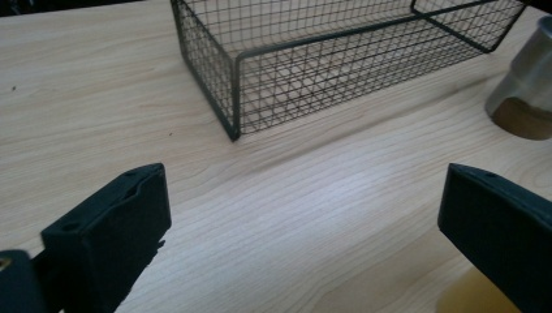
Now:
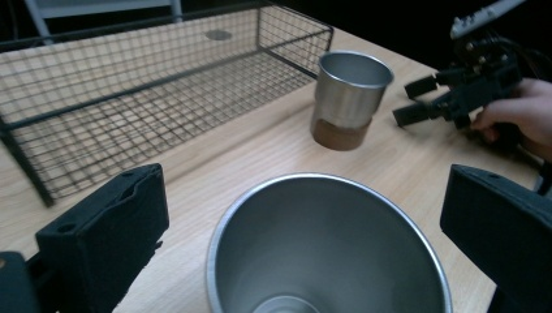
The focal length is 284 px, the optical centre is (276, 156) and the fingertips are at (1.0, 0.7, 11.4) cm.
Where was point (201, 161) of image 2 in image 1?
[367, 122]
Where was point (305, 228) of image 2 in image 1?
out of view
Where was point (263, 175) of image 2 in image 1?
[437, 149]
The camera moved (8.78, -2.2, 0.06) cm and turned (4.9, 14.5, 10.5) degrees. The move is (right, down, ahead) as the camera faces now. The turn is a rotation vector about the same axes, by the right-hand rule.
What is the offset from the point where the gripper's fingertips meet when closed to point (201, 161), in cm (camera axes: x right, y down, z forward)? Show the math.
Match in image 1: (367, 122)
Lens distortion: small
With the camera's turn undone = (367, 122) rotated by (-4.9, -14.5, -10.5) degrees = (287, 139)
Shift in x = 287 - 201 = 86 px
Pixels from centre = 287 - 276 = 11 px
Depth = (focal length * move right - pixels from centre * move ahead) / shift = (284 * 8.78 - 11 * 0.06) / 86 = (2493.52 - 0.66) / 86 = 2492.86 / 86 = 29.0 cm
Right of the camera = (x - centre x) * depth / focal length = (201 - 276) * 29.0 / 284 = -7.7 cm
Down from the camera = (y - centre y) * depth / focal length = (161 - 156) * 29.0 / 284 = 0.5 cm
Offset = (right, down, depth) - fingertips = (-7.7, 0.5, 29.0) - (1.0, 0.7, 11.4) = (-8.7, -0.2, 17.6) cm
Would the fingertips close on that exact spot? no
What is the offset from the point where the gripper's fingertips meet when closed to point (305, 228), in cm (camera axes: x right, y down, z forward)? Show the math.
Match in image 1: out of view, so can't triangulate
Depth by eye ~ 15.6 cm
Right of the camera = (x - centre x) * depth / focal length = (305 - 276) * 15.6 / 284 = 1.6 cm
Down from the camera = (y - centre y) * depth / focal length = (228 - 156) * 15.6 / 284 = 4.0 cm
Offset = (right, down, depth) - fingertips = (1.6, 4.0, 15.6) - (1.0, 0.7, 11.4) = (0.6, 3.3, 4.2) cm
Would the fingertips close on that exact spot? no
